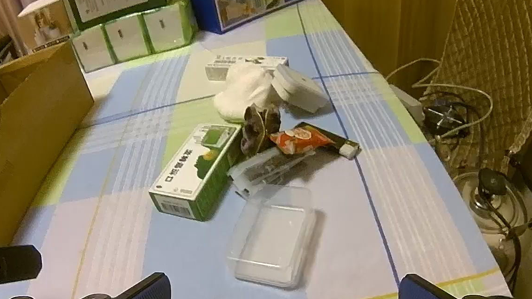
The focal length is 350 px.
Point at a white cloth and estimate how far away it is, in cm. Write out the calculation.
Position in the image: (248, 81)
Edge pixels: (215, 107), (270, 72)
Size in the image = √((270 − 215)² + (107 − 72)²) = 65 px
Actual size ≈ 8.7 cm
Distance from the camera = focal length × actual size ÷ size in the image = 350 × 8.7 ÷ 65 = 46.8 cm
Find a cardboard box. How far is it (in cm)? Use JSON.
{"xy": [25, 140], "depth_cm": 37.3}
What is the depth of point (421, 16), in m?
0.907
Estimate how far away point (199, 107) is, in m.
0.489
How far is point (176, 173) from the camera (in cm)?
34.6
